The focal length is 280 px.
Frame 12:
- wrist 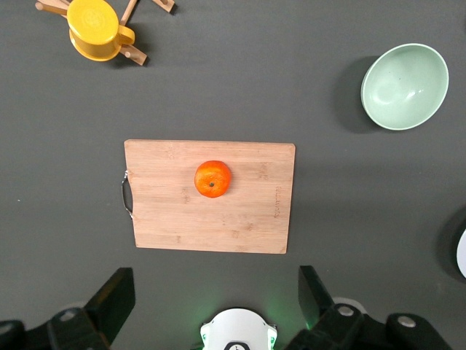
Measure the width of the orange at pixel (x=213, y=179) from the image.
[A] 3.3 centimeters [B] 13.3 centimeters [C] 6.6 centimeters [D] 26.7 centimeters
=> [C]
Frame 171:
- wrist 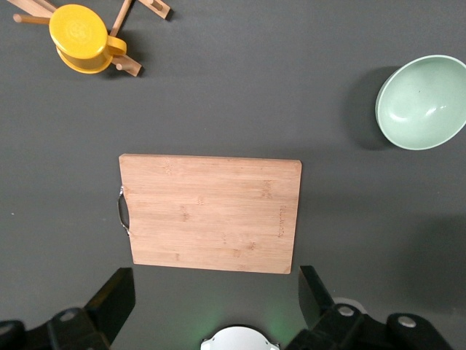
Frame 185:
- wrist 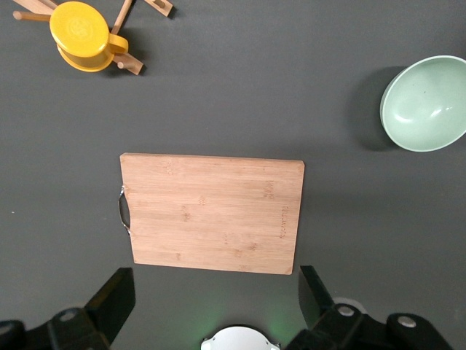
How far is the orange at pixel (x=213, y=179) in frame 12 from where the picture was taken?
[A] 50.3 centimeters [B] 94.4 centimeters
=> [A]
